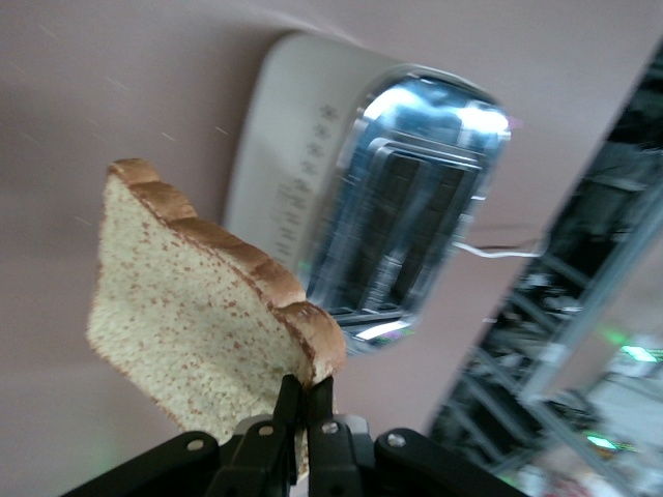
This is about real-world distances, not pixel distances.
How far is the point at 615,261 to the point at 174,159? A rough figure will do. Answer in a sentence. The distance is about 1.44 m.
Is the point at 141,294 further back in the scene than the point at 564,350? nope
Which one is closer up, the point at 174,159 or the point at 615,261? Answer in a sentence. The nearer one is the point at 174,159.
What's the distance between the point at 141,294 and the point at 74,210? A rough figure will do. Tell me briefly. Roughly 0.22 m in a straight line.
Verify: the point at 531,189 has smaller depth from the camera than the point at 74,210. nope
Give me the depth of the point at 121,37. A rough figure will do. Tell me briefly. About 0.30 m.
